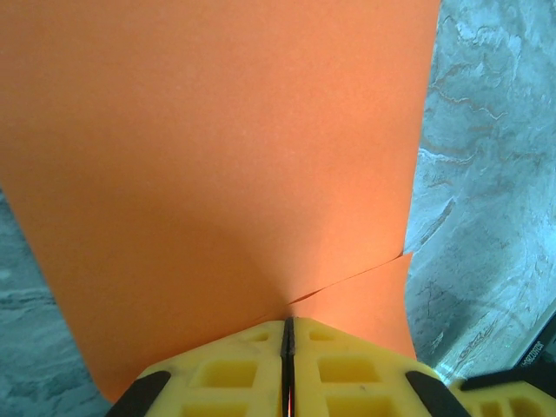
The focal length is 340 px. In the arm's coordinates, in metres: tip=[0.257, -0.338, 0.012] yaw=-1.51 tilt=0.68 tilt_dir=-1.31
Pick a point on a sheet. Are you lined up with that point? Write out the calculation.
Sheet: pixel (217, 148)
Going straight down, the gripper lands at: (283, 334)
Error right in the image ≈ -0.017 m
Error up in the image ≈ 0.053 m
Image right, in the arm's axes = (cos(yaw), sin(yaw)) = (cos(-1.51), sin(-1.51)) = (0.061, -0.998)
Image up, in the arm's axes = (-sin(yaw), cos(yaw)) = (0.998, 0.061)
Move = error right × image right + error up × image up = -0.017 × (0.061, -0.998) + 0.053 × (0.998, 0.061) = (0.052, 0.020) m
New position = tip + move = (0.257, -0.338) + (0.052, 0.020) = (0.309, -0.318) m
Distance to move = √(0.052² + 0.020²) = 0.056 m
Lined up (within 0.02 m)? 0.056 ≥ 0.02, so no
